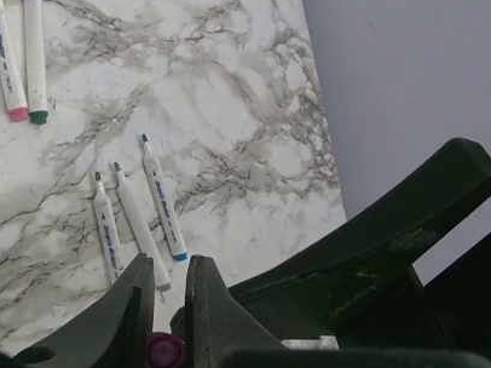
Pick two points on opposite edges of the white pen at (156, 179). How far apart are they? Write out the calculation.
Actual size ≈ 11.2 cm
Edge pixels: (142, 134), (182, 260)
Apparent size = √((182 − 142)² + (260 − 134)²) = 132 px
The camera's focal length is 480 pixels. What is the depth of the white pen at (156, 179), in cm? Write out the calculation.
Depth = focal length × actual size / apparent size = 480 × 11.2 / 132 = 40.7 cm
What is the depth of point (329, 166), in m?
0.676
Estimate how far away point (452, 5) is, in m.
0.594
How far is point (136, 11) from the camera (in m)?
0.410
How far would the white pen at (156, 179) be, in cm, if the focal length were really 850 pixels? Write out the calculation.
Depth = focal length × actual size / apparent size = 850 × 11.2 / 132 = 72.1 cm
